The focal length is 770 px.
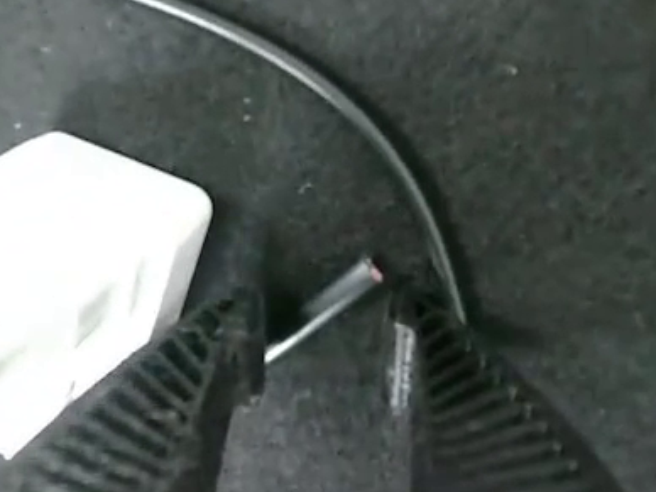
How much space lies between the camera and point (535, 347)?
0.386 ft

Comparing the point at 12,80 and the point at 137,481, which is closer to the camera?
the point at 137,481

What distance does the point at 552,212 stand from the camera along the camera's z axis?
0.108 metres

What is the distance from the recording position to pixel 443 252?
0.113 metres

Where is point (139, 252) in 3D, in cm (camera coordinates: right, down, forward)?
(-2.6, 0.1, 10.7)

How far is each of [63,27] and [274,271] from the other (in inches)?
1.85

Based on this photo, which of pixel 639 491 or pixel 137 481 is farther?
pixel 639 491

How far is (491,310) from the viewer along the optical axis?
0.381 ft

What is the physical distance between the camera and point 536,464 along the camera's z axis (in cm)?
9.2

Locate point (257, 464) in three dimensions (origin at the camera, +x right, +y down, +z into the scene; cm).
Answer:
(-1.2, 3.8, 13.6)

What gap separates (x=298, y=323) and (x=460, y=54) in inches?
1.92

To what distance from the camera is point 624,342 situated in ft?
0.377

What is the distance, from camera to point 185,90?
0.109 meters

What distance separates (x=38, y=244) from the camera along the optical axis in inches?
4.05

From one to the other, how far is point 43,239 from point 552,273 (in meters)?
0.071
